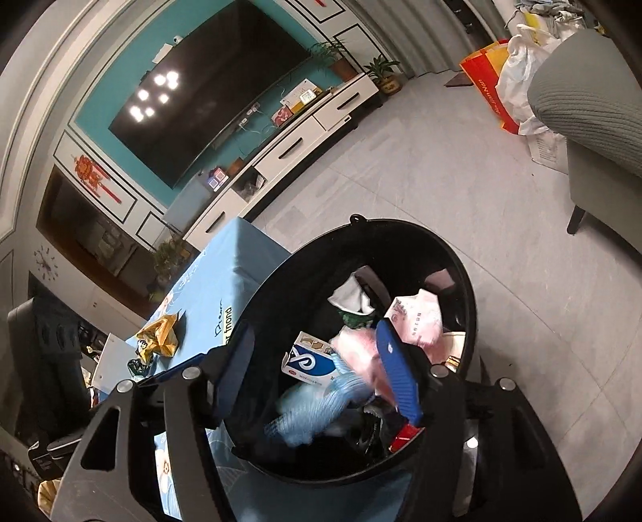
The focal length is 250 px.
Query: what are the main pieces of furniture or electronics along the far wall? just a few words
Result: a tv and a white cabinet
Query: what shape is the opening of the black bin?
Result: it's round.
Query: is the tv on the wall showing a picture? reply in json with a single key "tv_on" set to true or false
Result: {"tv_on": false}
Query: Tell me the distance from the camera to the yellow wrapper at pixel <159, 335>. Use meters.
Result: About 0.36 m.
